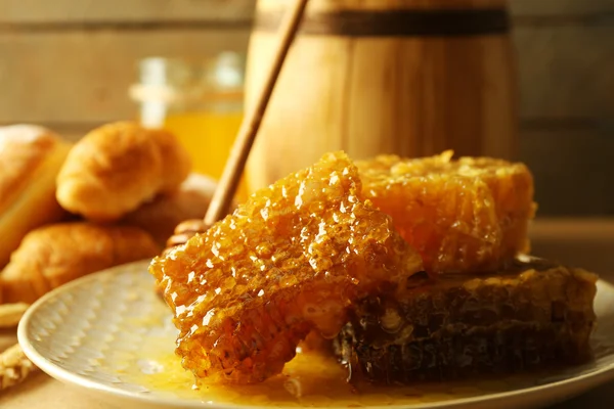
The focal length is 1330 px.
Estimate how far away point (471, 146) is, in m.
0.693
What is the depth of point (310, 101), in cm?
69.1
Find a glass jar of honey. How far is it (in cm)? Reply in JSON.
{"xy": [194, 105], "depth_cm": 80.3}
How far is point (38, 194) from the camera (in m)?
0.678
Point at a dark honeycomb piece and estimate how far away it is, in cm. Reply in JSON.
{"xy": [473, 325], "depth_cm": 51.5}
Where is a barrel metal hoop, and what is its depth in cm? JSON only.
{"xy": [396, 23], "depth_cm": 67.7}
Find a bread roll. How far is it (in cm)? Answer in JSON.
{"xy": [120, 170], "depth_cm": 67.3}
